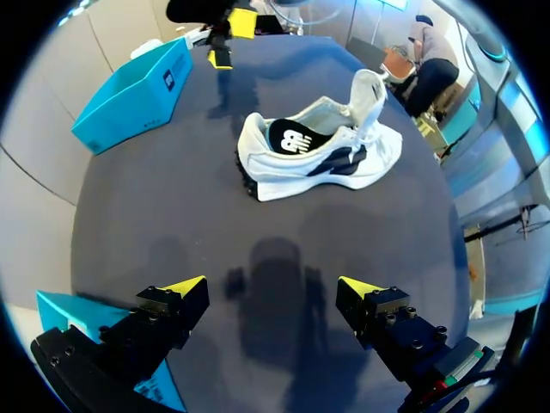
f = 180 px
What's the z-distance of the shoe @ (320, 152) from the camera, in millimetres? About 196 millimetres
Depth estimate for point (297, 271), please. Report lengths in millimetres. About 238 millimetres
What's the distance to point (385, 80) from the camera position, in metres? About 1.056 metres
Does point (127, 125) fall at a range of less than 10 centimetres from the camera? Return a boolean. False
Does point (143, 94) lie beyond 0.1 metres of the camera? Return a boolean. True
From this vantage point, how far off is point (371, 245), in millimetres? About 247 millimetres
